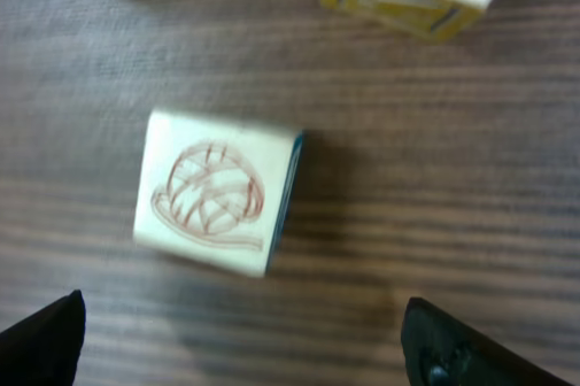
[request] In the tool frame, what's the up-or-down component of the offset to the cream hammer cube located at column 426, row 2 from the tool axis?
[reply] up: 72 millimetres
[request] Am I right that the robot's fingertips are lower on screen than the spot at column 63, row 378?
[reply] no
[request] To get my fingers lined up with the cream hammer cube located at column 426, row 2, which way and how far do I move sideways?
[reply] right: 33 millimetres
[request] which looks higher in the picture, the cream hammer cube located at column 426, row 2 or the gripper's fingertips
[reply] the cream hammer cube located at column 426, row 2
